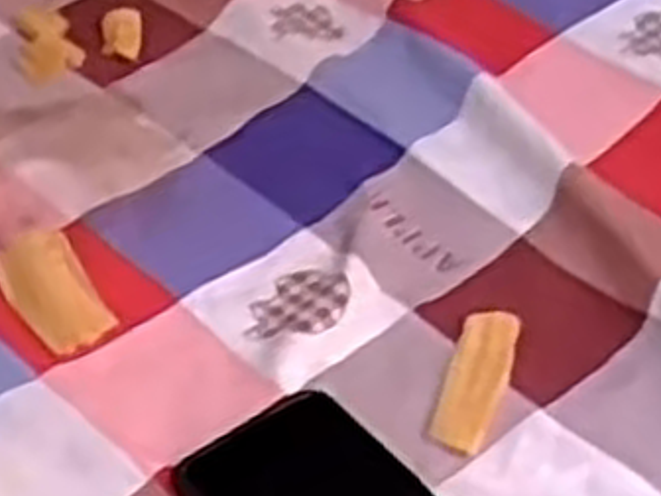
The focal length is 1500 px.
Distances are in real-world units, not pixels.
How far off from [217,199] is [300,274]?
0.218 ft

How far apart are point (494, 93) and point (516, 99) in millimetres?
12

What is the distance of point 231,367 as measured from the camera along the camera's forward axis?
2.085 feet

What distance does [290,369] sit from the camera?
63.5cm

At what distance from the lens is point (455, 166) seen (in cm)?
72.8

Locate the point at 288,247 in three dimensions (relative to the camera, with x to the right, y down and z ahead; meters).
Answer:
(-0.020, 0.000, 0.689)

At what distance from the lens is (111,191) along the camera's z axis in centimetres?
70.5

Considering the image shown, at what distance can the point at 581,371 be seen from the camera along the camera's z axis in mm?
650

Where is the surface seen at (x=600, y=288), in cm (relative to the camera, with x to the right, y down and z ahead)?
(12.0, 1.8, 68.4)

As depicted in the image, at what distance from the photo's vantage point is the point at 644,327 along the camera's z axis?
662mm

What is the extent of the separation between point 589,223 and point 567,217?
0.010 metres

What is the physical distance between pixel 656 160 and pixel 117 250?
0.264 meters

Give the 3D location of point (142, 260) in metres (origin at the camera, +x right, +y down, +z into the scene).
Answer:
(-0.086, 0.006, 0.678)

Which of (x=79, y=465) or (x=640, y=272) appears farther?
(x=640, y=272)

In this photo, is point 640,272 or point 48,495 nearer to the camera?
point 48,495

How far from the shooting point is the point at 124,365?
63.3 centimetres

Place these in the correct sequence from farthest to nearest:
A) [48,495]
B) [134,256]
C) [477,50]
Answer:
[477,50]
[134,256]
[48,495]

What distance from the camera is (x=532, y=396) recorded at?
63.7cm

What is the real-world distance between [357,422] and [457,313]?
0.083 metres

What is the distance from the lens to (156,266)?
67.7 centimetres

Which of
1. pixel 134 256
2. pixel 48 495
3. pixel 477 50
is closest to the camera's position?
pixel 48 495

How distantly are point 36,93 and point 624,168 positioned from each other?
0.293 metres
